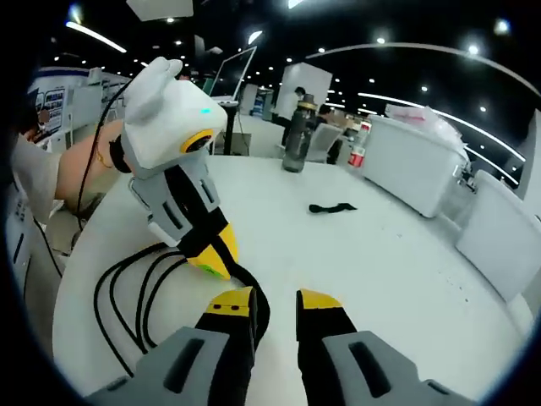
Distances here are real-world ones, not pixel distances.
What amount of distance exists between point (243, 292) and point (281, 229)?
18.5cm

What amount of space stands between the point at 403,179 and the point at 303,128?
0.397 metres

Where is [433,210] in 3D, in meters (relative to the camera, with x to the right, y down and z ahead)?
(0.519, 0.024, 0.443)

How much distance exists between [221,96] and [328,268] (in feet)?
2.375

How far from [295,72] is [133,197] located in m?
5.075

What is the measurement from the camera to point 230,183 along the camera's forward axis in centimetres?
38.9

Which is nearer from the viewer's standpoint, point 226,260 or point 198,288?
point 198,288

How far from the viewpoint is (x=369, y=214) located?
39.5 cm

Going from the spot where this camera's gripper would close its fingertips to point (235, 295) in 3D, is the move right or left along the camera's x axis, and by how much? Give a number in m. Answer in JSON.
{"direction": "left", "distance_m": 0.036}

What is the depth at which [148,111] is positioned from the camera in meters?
0.076

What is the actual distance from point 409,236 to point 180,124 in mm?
462

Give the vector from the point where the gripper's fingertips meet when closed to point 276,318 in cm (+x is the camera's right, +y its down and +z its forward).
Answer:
(-1.4, 5.4, 1.7)

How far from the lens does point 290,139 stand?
51.5cm

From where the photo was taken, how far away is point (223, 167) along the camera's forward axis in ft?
1.541

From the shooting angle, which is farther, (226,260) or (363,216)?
(363,216)

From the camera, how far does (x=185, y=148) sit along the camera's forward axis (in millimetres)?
108

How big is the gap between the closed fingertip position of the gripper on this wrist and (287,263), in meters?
0.089

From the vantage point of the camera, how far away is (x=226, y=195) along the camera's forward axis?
0.333m

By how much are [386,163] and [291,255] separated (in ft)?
1.872

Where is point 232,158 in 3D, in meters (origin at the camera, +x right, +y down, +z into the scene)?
(-0.156, -0.145, 0.556)

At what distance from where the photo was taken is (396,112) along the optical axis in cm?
55.8

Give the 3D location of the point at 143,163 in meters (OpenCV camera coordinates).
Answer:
(-0.090, -0.026, 0.090)

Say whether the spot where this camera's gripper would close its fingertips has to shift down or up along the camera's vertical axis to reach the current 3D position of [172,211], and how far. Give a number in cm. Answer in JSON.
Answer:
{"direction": "up", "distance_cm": 4.8}

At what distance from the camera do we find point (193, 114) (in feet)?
0.308

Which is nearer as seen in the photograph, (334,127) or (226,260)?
(226,260)

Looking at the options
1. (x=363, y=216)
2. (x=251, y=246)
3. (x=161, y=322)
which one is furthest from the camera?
(x=363, y=216)

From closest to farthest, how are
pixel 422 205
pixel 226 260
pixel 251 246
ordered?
1. pixel 226 260
2. pixel 251 246
3. pixel 422 205
